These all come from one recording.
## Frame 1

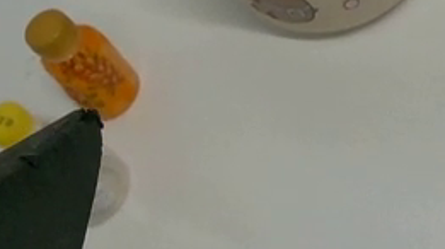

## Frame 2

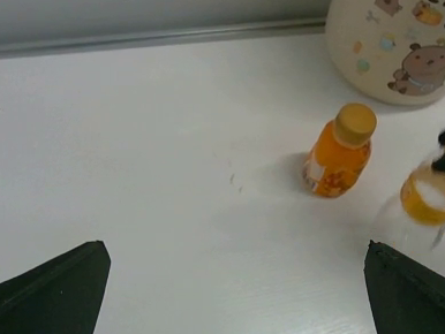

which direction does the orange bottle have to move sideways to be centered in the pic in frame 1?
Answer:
right
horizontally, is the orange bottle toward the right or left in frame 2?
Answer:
right
